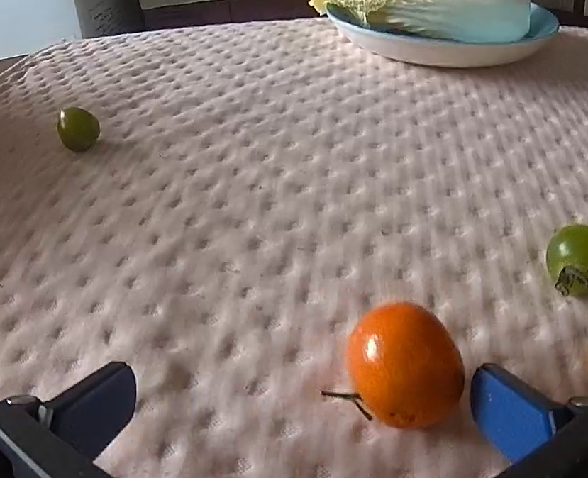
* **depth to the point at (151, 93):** 38 cm
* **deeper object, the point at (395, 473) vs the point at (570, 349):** the point at (570, 349)
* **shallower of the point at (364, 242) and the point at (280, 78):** the point at (364, 242)
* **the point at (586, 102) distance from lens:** 34 cm
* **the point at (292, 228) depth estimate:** 25 cm
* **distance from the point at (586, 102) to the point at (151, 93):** 33 cm
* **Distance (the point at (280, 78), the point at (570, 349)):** 29 cm
